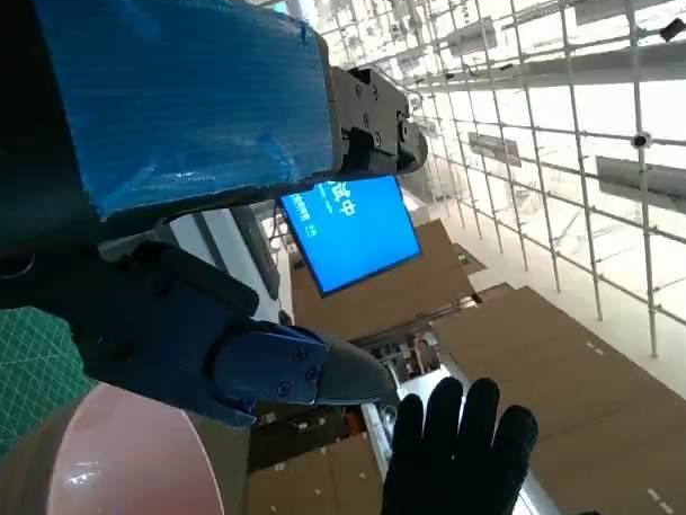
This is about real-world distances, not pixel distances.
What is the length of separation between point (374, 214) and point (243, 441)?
79.15 inches

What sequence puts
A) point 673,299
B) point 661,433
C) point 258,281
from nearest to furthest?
point 258,281 → point 661,433 → point 673,299

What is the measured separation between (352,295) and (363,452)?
169.2 cm

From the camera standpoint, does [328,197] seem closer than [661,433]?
Yes

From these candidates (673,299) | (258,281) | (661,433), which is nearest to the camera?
(258,281)

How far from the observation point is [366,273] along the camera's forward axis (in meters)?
1.348

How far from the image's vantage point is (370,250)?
52.50 inches

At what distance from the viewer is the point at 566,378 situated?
95.40 inches

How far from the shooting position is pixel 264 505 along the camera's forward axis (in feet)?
7.155

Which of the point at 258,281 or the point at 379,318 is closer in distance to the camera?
the point at 258,281

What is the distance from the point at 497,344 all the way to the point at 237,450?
1.696 metres

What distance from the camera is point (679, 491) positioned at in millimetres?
1822

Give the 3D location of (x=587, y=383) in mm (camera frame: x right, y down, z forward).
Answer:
(1306, 674, 2352)

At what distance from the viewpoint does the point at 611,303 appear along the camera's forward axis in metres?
3.422

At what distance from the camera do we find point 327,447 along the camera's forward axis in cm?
242.0

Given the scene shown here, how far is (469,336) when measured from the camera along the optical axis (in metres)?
2.888

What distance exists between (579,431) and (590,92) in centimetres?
234.7

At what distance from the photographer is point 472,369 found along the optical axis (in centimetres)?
266.3

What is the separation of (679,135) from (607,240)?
3.618ft

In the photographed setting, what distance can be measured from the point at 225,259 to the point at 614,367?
227.3 cm

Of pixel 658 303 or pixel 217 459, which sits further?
pixel 658 303

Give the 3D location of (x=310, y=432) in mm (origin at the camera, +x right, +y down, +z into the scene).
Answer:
(-195, 1043, 2635)

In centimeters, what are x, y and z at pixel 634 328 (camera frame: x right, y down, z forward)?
(208.4, 50.7, 314.3)
